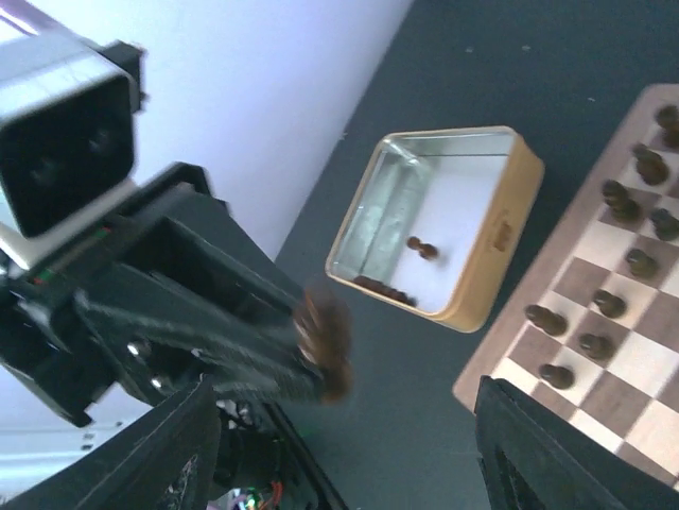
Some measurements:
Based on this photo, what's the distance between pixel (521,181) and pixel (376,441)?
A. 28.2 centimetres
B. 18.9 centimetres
A

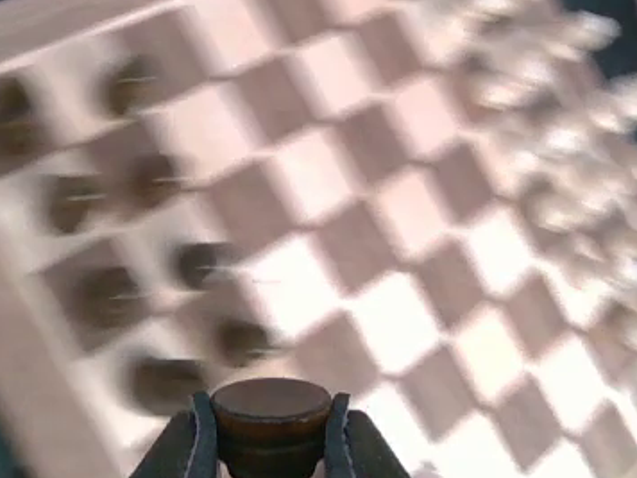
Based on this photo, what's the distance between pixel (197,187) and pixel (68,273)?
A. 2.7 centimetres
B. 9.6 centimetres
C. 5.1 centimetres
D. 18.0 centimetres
C

